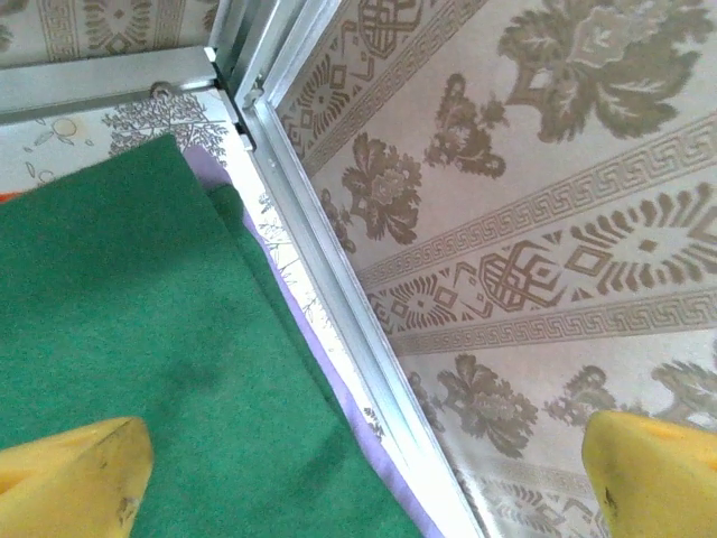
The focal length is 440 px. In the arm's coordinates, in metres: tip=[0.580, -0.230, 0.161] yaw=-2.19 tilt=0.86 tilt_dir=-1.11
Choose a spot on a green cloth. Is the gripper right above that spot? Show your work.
Green cloth: at (142, 307)
Where the gripper would land: (265, 423)
Offset right in the image ≈ -0.045 m
Offset up in the image ≈ 0.037 m
Image right, in the arm's axes = (cos(yaw), sin(yaw)) = (cos(-2.19), sin(-2.19)) = (-0.580, -0.814)
Image up, in the arm's axes = (-sin(yaw), cos(yaw)) = (0.814, -0.580)
Move = offset right * image right + offset up * image up = -0.045 * (-0.580, -0.814) + 0.037 * (0.814, -0.580) = (0.056, 0.015) m
Goal = tip + move = (0.580, -0.230) + (0.056, 0.015) = (0.636, -0.215) m
Length of the move = sqrt(0.056^2 + 0.015^2) = 0.058 m
Lined up (within 0.02 m)? 0.058 >= 0.02, so no
